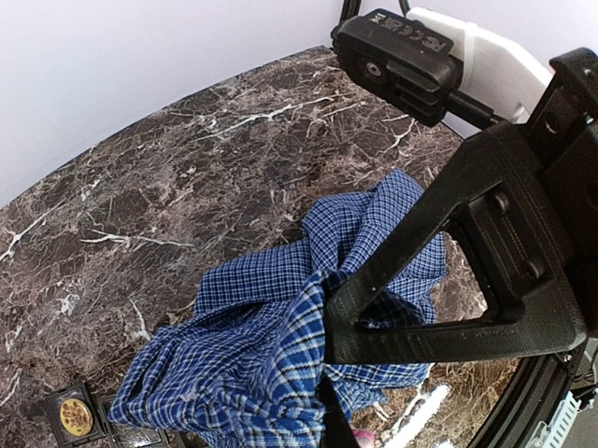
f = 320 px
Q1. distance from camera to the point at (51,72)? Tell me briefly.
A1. About 34.0 centimeters from the camera.

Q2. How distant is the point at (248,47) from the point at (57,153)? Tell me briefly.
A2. Approximately 41.0 centimeters.

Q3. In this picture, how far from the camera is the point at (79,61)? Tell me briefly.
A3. 36.4 centimeters, roughly.

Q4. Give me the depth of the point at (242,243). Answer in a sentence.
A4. It's about 40.4 centimeters away.

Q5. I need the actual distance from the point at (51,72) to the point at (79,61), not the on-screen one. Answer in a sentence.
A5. It comes to 4.7 centimeters.

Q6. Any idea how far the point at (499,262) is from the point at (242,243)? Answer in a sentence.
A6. It comes to 35.3 centimeters.

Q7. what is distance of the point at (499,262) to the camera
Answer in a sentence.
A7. That's 7.3 centimeters.

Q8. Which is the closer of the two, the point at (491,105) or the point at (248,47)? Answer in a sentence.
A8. The point at (491,105) is nearer the lens.

